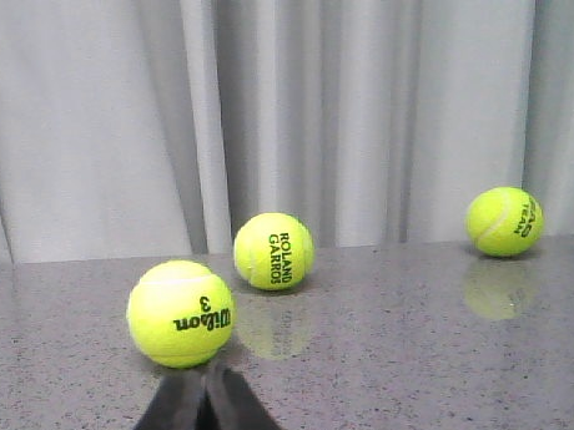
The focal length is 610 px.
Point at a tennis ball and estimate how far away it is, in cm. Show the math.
Position in the image: (180, 310)
Opposite edges: (142, 351), (218, 275)
Apparent span = √((218 - 142)² + (351 - 275)²) = 107 px
Real span ≈ 6.8 cm
Depth = focal length · real span / apparent span = 610 · 6.8 / 107 = 38.8 cm
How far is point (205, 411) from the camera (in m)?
0.11
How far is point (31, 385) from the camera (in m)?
0.39
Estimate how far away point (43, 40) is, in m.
0.60
